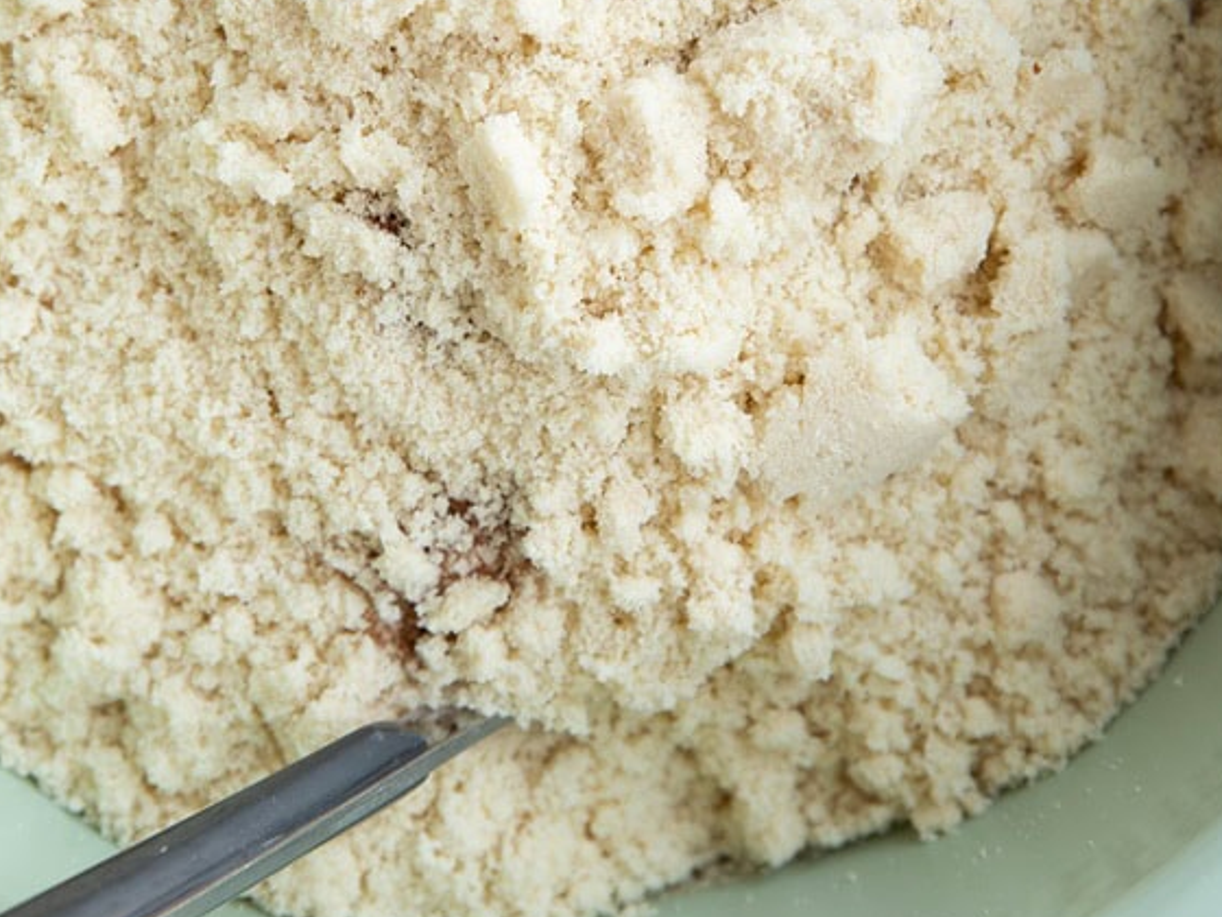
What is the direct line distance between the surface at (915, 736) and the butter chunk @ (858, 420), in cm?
approximately 4.3cm
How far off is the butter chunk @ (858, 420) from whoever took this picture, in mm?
approximately 267mm
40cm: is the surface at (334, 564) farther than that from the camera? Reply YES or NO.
NO
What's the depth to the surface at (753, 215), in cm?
approximately 26.6cm
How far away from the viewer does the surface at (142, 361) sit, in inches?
approximately 11.1in
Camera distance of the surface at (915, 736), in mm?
approximately 287mm
